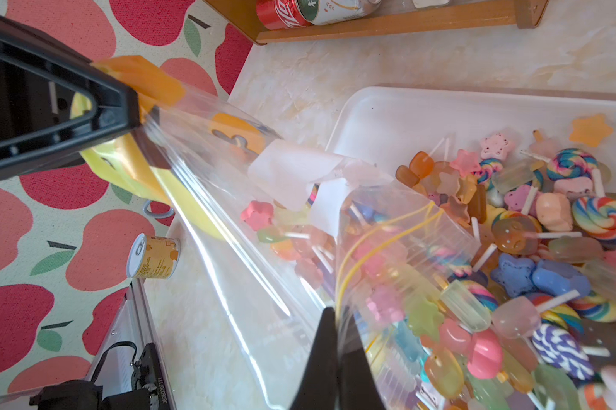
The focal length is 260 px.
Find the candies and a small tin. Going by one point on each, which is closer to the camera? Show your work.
Candies: pixel (563, 212), depth ≈ 14.9 cm
Small tin: pixel (153, 256), depth ≈ 47.4 cm
Comparison: 14.9 < 47.4
Closer: candies
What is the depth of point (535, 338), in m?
0.131
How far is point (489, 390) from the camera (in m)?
0.130
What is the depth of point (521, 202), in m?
0.169
